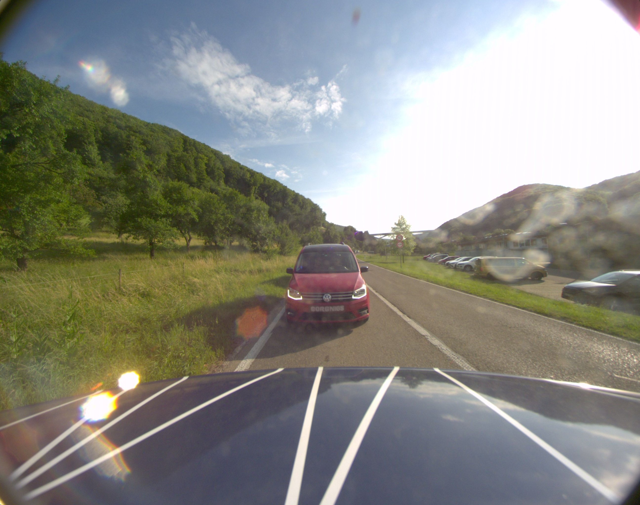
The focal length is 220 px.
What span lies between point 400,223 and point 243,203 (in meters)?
24.5

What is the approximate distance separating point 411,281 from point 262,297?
8042mm

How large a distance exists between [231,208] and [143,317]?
24.6 meters

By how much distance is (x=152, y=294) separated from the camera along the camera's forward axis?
8408mm

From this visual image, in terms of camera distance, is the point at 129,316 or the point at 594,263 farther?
the point at 594,263

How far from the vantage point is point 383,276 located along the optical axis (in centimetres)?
1466

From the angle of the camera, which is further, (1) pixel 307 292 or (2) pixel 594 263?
(2) pixel 594 263

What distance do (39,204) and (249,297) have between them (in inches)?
346

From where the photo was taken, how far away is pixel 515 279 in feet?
66.1

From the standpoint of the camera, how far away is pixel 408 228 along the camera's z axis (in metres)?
36.7

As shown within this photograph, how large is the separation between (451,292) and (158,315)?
31.5 feet

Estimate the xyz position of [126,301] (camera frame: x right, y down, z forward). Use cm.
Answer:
(-633, 152, 730)

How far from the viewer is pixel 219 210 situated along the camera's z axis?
2440 cm

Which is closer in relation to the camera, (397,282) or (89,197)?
(397,282)

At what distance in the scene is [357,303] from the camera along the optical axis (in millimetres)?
4200

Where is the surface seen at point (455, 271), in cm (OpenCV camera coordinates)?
(1622, 193, 2708)

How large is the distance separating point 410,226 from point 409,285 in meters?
28.4

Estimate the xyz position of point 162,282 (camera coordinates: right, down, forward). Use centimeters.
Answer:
(-635, 112, 899)

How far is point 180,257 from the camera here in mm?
18999

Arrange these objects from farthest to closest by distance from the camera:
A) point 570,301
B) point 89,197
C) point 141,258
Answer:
point 89,197 → point 141,258 → point 570,301

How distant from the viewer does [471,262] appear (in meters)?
27.1

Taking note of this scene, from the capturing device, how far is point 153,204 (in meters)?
17.3

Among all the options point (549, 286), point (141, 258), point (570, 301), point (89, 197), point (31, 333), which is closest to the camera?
point (31, 333)
